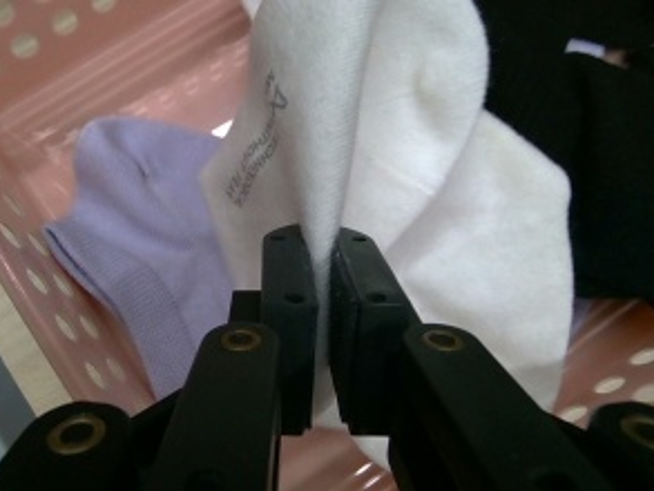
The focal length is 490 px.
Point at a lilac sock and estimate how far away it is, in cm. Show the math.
Position in the image: (132, 239)
Opposite edges: (127, 120), (147, 378)
Size in the image = sqrt((147 - 127)^2 + (378 - 120)^2) = 259 px
Actual size ≈ 8.7 cm
Distance from the camera = focal length * actual size / size in the image = 490 * 8.7 / 259 = 16.5 cm
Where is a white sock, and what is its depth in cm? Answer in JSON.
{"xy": [389, 177], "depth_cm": 12.7}
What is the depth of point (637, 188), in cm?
14.9
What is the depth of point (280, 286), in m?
0.089
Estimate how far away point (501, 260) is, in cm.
14.2
